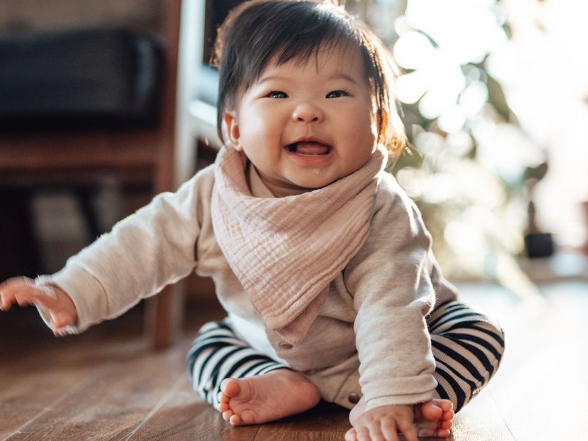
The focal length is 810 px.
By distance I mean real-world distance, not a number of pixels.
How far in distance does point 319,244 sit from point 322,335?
9 cm

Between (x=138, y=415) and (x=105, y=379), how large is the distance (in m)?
0.16

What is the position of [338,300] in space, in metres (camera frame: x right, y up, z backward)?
(0.04, -0.07, -0.67)

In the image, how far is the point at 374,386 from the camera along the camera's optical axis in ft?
1.89

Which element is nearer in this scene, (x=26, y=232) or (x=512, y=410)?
(x=512, y=410)

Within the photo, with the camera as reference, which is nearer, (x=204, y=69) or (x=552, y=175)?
(x=204, y=69)

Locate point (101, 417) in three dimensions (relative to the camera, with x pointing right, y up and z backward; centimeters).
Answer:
(-16, -16, -67)

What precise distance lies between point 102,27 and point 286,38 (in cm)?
40

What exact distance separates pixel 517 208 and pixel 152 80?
63 centimetres

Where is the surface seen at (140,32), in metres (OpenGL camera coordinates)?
(-0.20, 0.24, -1.01)

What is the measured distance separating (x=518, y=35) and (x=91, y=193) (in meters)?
0.56

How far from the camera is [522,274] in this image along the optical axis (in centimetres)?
114

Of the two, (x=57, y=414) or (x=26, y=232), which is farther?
(x=26, y=232)

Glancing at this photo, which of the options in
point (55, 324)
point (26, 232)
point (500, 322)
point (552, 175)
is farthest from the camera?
point (552, 175)

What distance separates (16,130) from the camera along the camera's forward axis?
1005mm

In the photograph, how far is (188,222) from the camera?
0.69m

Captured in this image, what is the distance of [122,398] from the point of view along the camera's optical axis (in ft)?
2.43

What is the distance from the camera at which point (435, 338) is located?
2.21 feet

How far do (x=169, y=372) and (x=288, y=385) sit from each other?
9.2 inches

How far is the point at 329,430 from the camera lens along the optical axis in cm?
63

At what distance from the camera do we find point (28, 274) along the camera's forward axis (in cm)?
65

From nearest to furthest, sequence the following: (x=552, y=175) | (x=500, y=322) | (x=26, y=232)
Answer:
(x=500, y=322)
(x=26, y=232)
(x=552, y=175)

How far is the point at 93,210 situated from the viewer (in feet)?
3.02
